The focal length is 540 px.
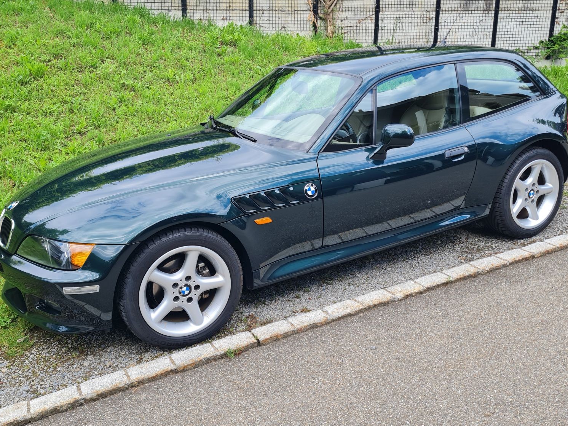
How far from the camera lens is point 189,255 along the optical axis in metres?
3.02

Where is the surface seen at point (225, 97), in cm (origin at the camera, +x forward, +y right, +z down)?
(769, -84, -166)

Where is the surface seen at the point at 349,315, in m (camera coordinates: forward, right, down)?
(3.44, 0.41, 0.64)

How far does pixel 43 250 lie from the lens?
2853 millimetres

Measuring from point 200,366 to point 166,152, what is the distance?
1448mm

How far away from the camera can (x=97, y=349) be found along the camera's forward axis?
3126 millimetres

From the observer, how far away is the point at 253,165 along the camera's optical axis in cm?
336

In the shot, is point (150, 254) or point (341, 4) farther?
point (341, 4)

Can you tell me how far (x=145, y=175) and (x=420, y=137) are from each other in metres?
1.94

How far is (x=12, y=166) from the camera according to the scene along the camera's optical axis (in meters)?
5.68

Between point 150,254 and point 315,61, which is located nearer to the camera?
point 150,254

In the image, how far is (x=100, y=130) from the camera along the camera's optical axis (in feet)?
21.4

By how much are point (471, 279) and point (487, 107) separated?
1380mm

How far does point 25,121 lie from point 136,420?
4.90 m

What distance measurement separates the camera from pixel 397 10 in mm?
11607

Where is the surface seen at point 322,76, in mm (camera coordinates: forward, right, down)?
(3969, 285, -1010)

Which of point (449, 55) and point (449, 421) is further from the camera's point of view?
point (449, 55)

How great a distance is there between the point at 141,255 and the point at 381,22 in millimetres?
10119

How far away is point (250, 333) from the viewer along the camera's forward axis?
321 centimetres

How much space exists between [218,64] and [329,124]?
5.53 m

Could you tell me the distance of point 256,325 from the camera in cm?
334

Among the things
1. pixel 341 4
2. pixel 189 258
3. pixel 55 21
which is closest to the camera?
pixel 189 258

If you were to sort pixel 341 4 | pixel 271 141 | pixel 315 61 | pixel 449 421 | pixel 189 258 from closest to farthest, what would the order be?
pixel 449 421 < pixel 189 258 < pixel 271 141 < pixel 315 61 < pixel 341 4
